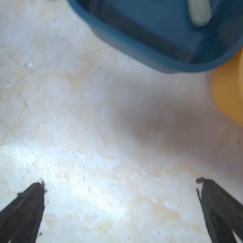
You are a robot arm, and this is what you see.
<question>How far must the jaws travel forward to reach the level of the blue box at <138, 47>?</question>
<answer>7.1 centimeters.</answer>
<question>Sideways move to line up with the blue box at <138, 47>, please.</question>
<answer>1.4 centimeters right.</answer>
